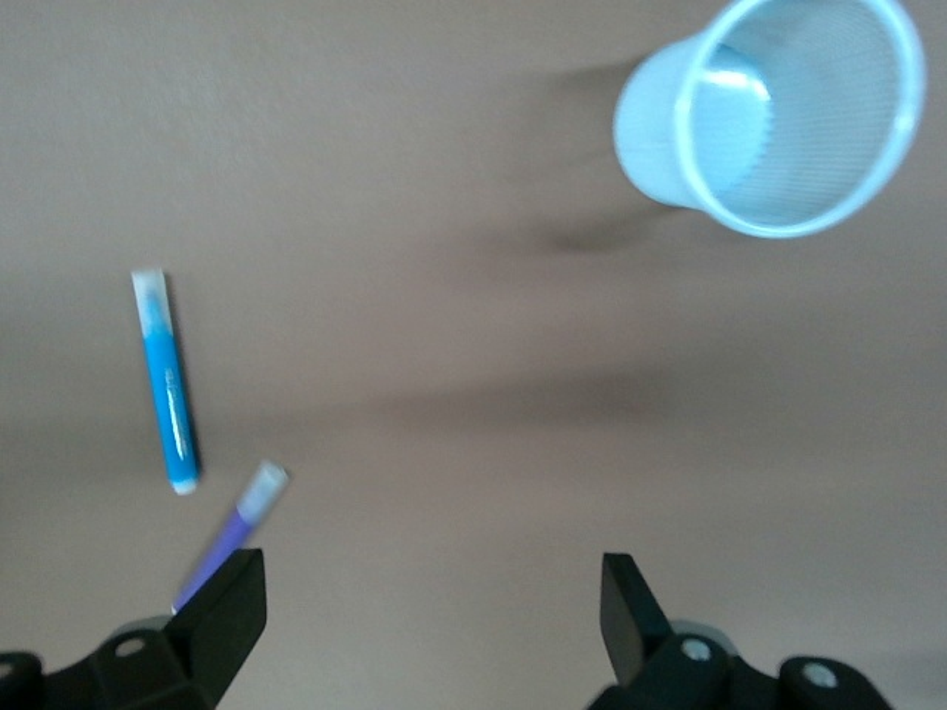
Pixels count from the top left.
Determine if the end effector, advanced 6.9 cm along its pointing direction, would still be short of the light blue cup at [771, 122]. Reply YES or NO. YES
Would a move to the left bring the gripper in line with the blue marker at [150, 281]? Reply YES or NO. YES
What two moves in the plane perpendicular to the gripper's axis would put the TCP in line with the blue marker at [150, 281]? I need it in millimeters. The sideways and vertical offset from the gripper's axis to the blue marker at [150, 281] is 167 mm to the left and 83 mm up.
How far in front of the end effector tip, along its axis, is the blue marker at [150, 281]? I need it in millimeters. 160 mm or so.
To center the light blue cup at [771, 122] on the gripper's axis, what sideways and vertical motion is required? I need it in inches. The sideways and vertical offset from the gripper's axis to the light blue cup at [771, 122] is 6 in to the right and 6 in up.
